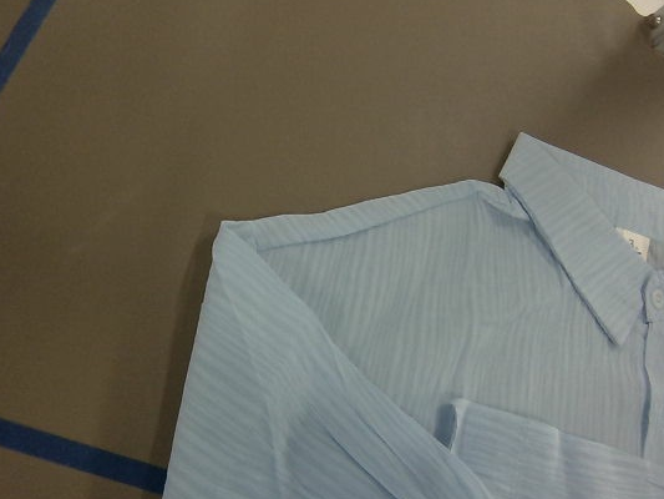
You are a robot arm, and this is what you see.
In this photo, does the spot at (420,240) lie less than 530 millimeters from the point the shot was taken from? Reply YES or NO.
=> YES
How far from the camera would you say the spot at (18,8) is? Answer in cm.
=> 28.4 centimeters
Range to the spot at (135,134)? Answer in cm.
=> 28.5 centimeters
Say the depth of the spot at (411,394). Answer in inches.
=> 11.5 inches
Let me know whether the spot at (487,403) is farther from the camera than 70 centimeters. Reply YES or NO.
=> NO
